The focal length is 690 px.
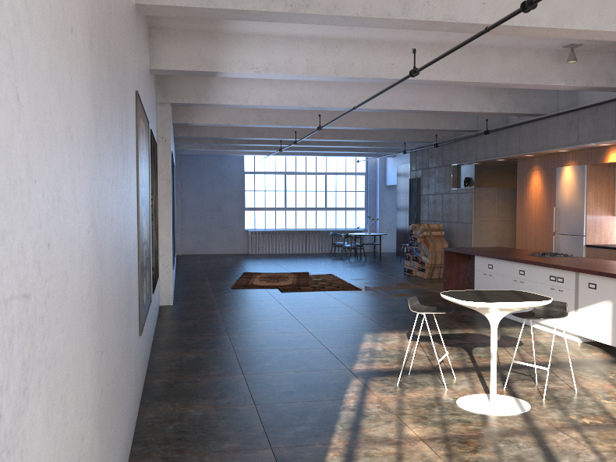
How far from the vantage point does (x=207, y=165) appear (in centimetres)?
2491

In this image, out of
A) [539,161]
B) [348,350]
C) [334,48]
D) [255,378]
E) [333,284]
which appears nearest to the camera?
[255,378]

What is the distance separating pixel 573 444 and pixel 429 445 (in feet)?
3.41

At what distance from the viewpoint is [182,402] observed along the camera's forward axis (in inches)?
237

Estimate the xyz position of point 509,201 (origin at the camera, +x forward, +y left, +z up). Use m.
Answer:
(15.62, -4.59, 0.66)

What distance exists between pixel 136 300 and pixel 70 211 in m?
3.44

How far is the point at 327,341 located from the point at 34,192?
23.6 feet

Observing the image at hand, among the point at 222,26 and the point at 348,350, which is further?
the point at 222,26

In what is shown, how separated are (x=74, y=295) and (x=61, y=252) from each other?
0.29 metres

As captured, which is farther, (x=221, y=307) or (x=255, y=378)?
(x=221, y=307)

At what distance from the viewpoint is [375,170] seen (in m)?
26.1

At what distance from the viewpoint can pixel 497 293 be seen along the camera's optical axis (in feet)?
19.7

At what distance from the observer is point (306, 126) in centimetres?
1530

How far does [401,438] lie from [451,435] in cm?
39

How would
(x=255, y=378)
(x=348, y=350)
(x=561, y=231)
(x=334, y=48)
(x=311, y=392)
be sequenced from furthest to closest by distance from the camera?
(x=561, y=231) > (x=334, y=48) > (x=348, y=350) > (x=255, y=378) > (x=311, y=392)

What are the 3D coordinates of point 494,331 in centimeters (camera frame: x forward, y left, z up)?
(585, -160, -86)

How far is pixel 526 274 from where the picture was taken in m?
9.79

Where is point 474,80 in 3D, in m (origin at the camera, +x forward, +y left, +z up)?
(9.76, -2.35, 2.12)

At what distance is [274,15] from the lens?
6423 millimetres

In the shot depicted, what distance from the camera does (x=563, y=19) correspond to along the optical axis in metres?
6.82

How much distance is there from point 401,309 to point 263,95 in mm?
4385

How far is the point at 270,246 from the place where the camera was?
25.2 metres

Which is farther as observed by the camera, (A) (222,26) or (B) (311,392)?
(A) (222,26)
